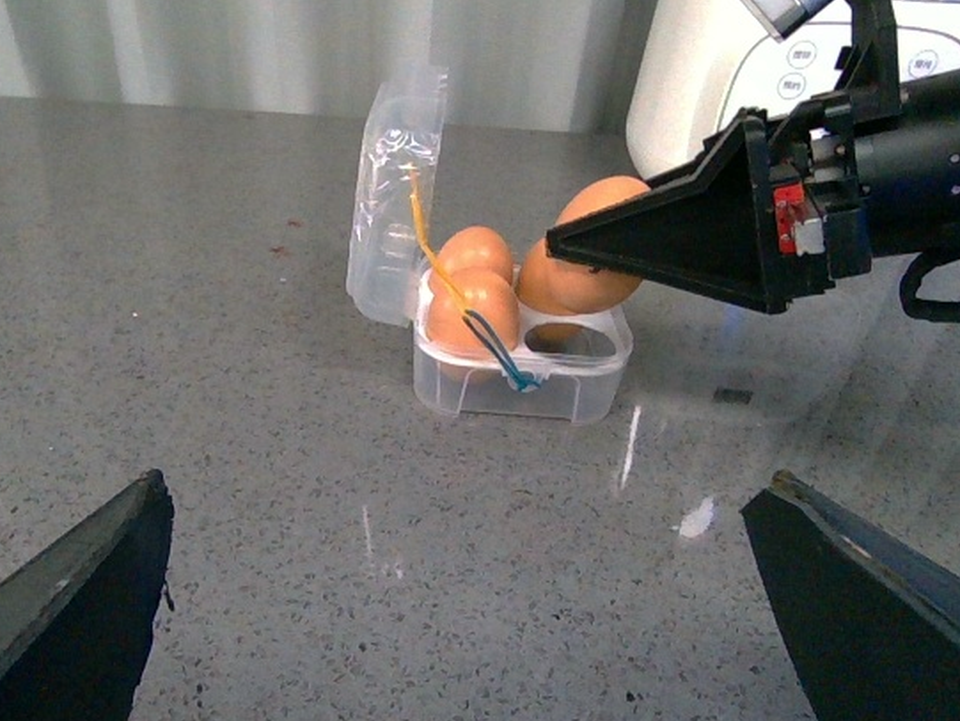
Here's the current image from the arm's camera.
gripper approach distance the egg at x=474, y=247:
244 mm
the egg at x=474, y=247 left-right relation to gripper:
Right
